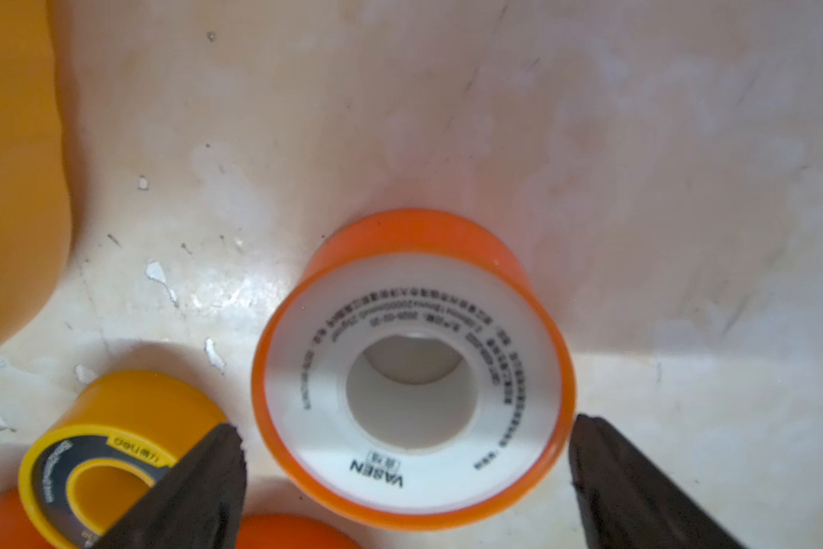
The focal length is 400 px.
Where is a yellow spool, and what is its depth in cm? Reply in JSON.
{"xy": [139, 417], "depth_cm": 11.1}
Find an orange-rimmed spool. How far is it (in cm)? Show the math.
Position in the image: (380, 417)
Opposite edges: (274, 455), (538, 302)
Size in pixels = sqrt((538 - 274)**2 + (455 - 302)**2) = 305 px
Real size ~ 7.4 cm
Depth = focal length * real size / size in pixels = 400 * 7.4 / 305 = 9.7 cm
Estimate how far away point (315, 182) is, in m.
0.104
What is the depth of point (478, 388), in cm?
9.5
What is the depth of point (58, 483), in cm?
11.6
